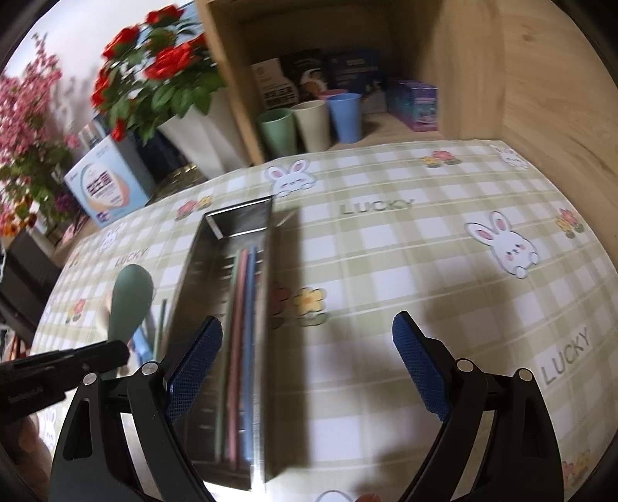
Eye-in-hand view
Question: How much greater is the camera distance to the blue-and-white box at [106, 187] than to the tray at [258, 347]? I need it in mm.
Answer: 331

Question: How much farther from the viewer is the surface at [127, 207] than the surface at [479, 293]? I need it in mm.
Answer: 374

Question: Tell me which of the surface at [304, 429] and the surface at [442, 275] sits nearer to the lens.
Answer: surface at [304, 429]

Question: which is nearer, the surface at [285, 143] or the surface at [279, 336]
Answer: surface at [279, 336]

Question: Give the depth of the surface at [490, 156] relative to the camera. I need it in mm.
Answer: 314

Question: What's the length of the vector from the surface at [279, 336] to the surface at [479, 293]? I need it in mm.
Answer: 185

